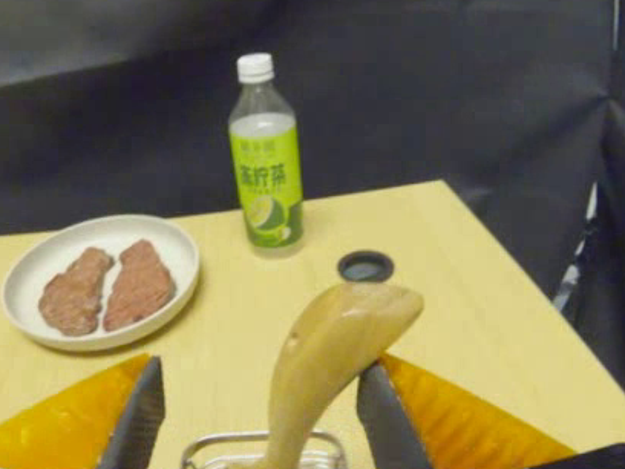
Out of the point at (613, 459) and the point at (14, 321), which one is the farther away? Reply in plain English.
That would be the point at (14, 321).

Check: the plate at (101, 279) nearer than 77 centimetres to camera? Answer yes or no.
Yes

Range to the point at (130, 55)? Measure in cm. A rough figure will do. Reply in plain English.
That's 57 centimetres.

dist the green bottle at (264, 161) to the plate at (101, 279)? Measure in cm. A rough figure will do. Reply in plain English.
Approximately 21 centimetres.

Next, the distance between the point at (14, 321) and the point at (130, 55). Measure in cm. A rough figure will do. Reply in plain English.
My estimate is 41 centimetres.

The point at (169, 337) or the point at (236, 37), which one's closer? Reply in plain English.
I'd say the point at (169, 337).

